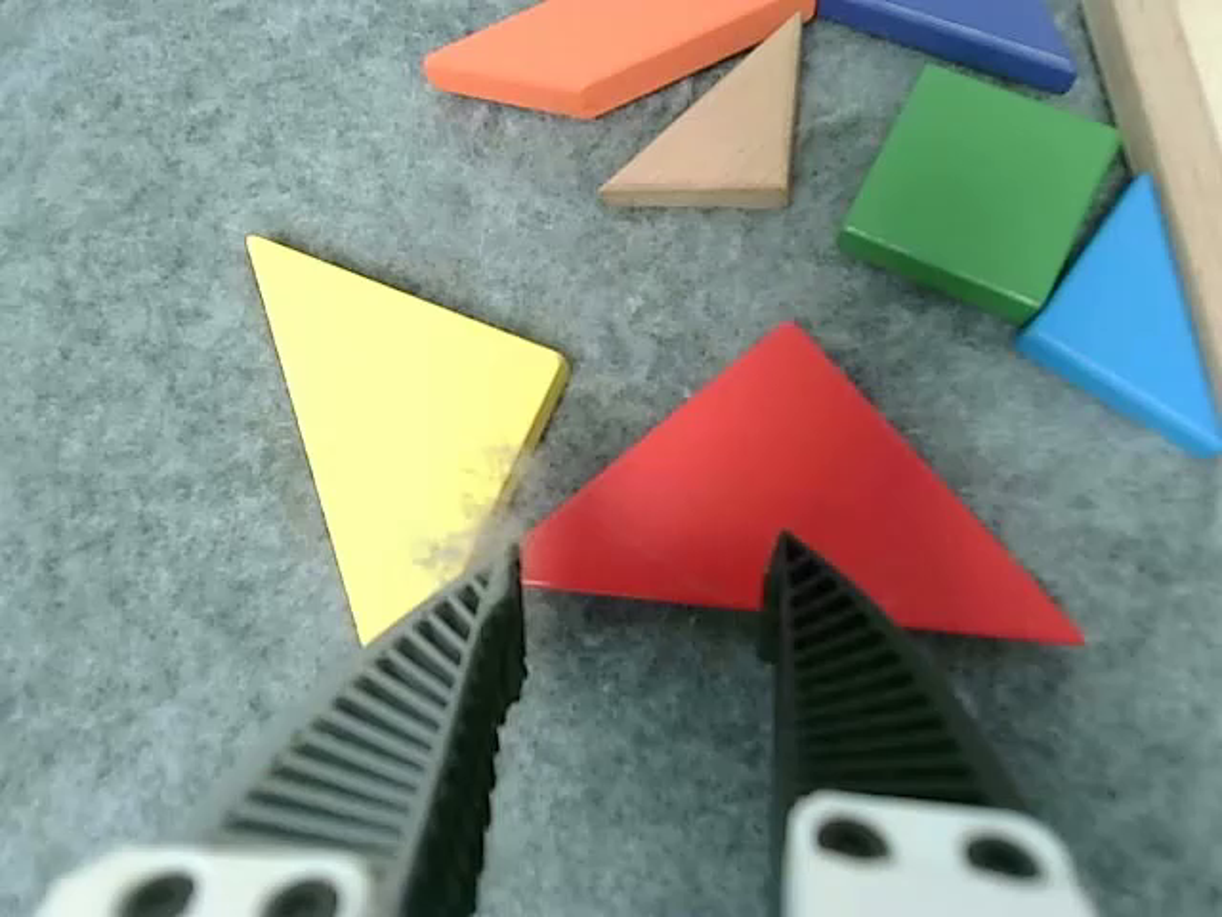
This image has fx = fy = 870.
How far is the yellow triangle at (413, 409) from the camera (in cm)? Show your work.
True size ≈ 4.4 cm
Endpoints: (301, 441), (566, 366)
Apparent size = √((566 − 301)² + (441 − 366)²) = 275 px
Distance from the camera = focal length × true size / apparent size = 870 × 4.4 / 275 = 13.9 cm
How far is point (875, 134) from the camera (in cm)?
14.9
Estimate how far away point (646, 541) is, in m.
0.131
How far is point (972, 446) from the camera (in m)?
0.137
